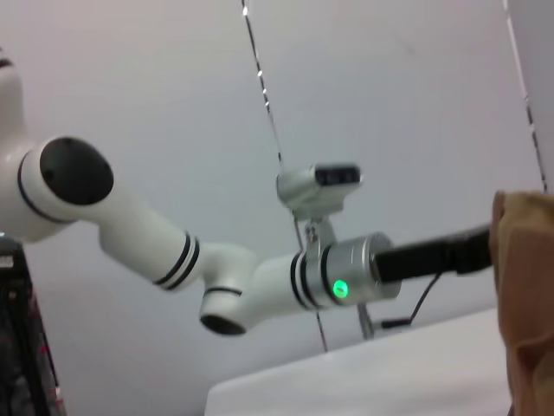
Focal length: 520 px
Of the two, the point at (165, 279) and the point at (537, 103), the one nearest the camera is the point at (165, 279).
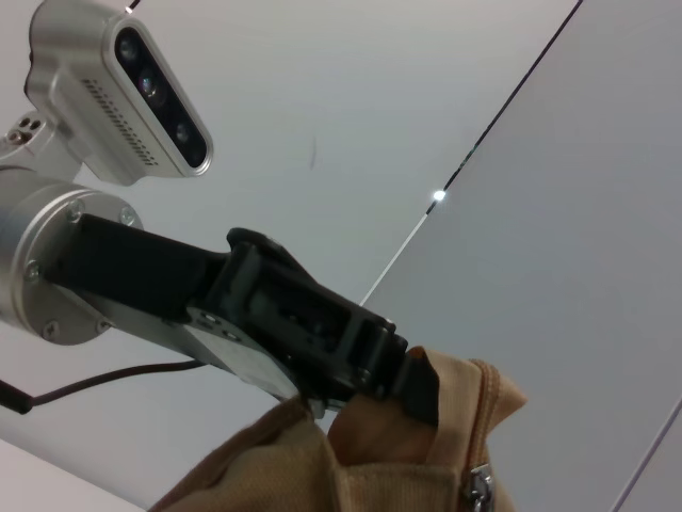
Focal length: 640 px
Of the two, the point at (653, 328) and the point at (404, 76), the one nearest the camera is the point at (653, 328).
